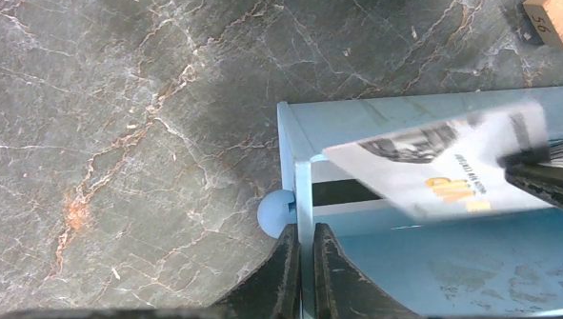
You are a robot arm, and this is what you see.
<question>What is the direct line distance between the spot at <327, 115> and the spot at <331, 169>? Measure in millimeters.</question>
<answer>41</answer>
<question>What's the camera depth reading for the spot at <172, 159>? Measure in millimeters.</question>
<answer>189</answer>
<question>From this vantage point, how far off is the spot at <196, 182>? Measure in millimeters.</question>
<answer>194</answer>
<question>distance the spot at <311, 4> and the spot at <227, 100>
Measure in millimeters.</question>
<answer>53</answer>
<question>What depth would a depth sensor at the camera report for the spot at <311, 4>? Measure in millimeters.</question>
<answer>168</answer>
<question>Say the depth of the spot at <227, 100>. Measure in millimeters.</question>
<answer>180</answer>
<question>Which is farther from the spot the photo was taken from, the spot at <327, 115> or the spot at <331, 169>?</question>
<answer>spot at <331, 169></answer>
